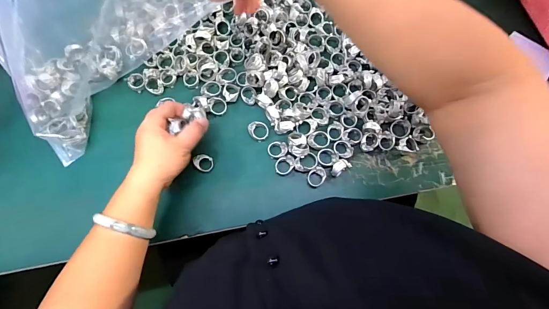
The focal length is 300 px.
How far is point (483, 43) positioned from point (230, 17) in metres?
0.352

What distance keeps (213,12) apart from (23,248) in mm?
434

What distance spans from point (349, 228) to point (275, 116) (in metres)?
0.218

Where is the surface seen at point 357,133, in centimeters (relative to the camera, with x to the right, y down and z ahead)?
(11.9, -3.0, 42.7)

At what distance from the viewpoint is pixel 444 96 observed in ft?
0.860

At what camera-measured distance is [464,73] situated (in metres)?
0.244

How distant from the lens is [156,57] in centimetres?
45.2

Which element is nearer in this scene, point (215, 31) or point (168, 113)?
point (168, 113)

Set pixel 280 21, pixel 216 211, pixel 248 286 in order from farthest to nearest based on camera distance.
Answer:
pixel 280 21, pixel 216 211, pixel 248 286

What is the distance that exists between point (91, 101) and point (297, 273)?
406mm

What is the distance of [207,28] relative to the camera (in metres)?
0.456

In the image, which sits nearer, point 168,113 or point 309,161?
point 168,113

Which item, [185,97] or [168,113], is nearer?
[168,113]

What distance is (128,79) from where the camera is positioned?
44.5 centimetres

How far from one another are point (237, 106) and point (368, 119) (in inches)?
7.56

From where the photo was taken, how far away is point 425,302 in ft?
0.584

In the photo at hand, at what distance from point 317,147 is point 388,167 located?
10.3cm

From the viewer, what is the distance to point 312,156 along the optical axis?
0.420 m

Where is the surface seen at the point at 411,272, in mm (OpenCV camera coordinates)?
(90, 77, 195)

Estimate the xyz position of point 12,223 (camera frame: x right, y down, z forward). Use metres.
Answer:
(-0.366, 0.096, 0.417)

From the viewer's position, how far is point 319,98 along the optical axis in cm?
43.3

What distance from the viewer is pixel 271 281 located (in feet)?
0.742

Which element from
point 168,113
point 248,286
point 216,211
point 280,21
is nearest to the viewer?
point 248,286
